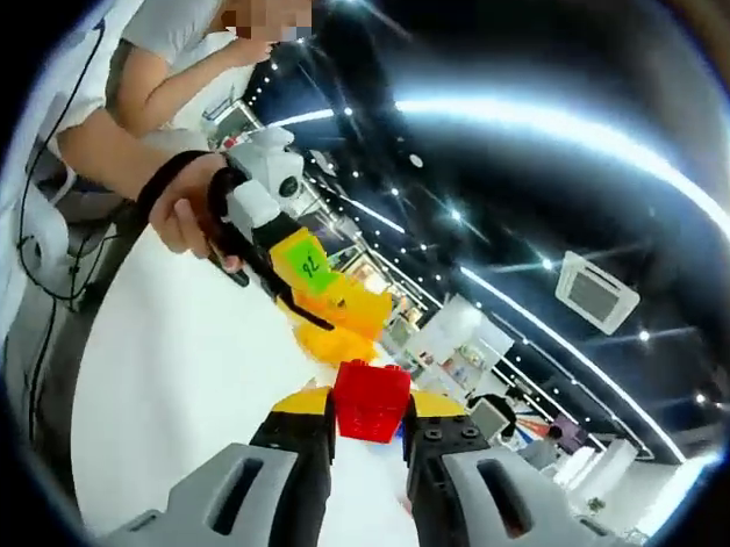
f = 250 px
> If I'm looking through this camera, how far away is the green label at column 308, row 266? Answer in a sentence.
As far as I can tell, the green label at column 308, row 266 is 0.13 m from the camera.
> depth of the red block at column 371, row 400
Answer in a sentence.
The red block at column 371, row 400 has a depth from the camera of 0.09 m.
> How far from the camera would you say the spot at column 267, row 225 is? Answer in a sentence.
From where the picture was taken, the spot at column 267, row 225 is about 0.14 m away.
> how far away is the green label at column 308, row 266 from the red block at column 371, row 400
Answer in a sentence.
Going straight from the red block at column 371, row 400 to the green label at column 308, row 266 covers 0.08 m.
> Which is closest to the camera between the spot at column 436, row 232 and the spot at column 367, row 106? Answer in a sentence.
Out of the spot at column 436, row 232 and the spot at column 367, row 106, closest to the camera is the spot at column 367, row 106.
